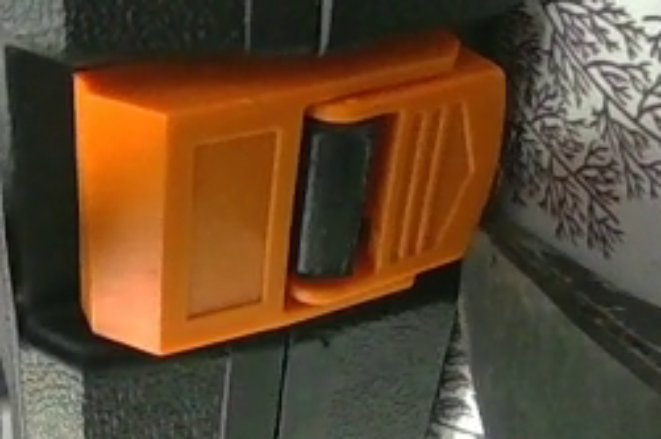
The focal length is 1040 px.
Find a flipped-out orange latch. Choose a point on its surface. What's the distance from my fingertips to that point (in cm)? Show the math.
Where the fingertips would meet: at (210, 240), depth ~ 14.9 cm
Flipped-out orange latch: at (190, 153), depth ~ 11.5 cm
Forward = object depth - fingertip depth = 11.5 - 14.9 = -3.4 cm
Right of the fingertips ~ -0.2 cm
Down from the fingertips ~ -1.4 cm
Total distance = sqrt(forward**2 + right**2 + down**2) = sqrt((-3.4)**2 + (-0.2)**2 + (-1.4)**2) = 3.7 cm
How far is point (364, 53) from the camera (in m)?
0.127
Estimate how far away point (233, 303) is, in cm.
12.8
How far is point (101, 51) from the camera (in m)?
0.111
